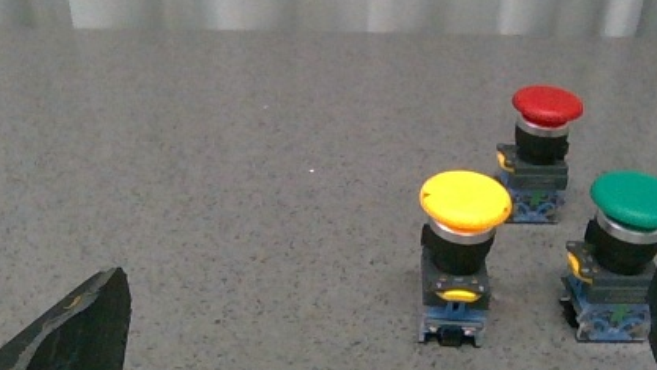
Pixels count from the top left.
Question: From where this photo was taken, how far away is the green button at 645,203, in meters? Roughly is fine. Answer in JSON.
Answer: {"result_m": 0.26}

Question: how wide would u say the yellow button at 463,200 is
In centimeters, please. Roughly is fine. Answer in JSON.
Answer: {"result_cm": 4}

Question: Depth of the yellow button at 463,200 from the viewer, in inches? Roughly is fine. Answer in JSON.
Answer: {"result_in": 11}

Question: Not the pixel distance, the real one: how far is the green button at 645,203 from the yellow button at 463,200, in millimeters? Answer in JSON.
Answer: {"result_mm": 76}

